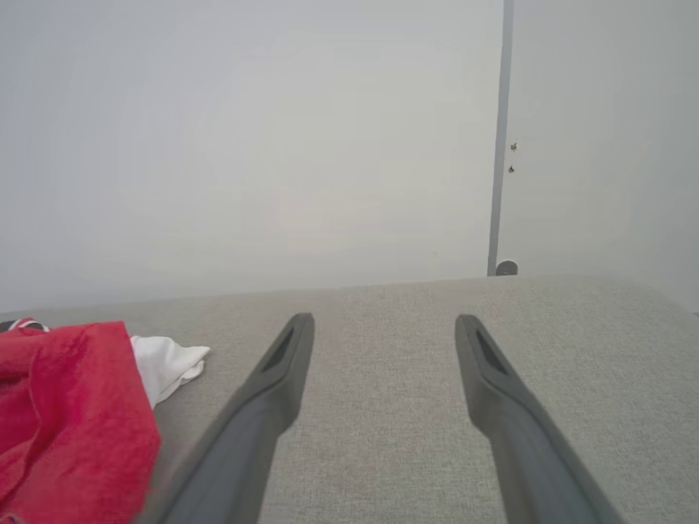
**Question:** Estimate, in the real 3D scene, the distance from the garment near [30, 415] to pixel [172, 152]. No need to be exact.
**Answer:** 470 mm.

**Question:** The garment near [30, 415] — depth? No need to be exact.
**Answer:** 208 mm.

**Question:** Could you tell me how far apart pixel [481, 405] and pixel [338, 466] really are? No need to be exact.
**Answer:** 175 mm.

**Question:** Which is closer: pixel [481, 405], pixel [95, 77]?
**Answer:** Pixel [481, 405].

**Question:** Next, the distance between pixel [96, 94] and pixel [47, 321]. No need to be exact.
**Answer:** 334 mm.

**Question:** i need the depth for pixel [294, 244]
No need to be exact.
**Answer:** 641 mm.

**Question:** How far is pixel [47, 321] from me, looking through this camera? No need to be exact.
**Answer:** 472 mm.

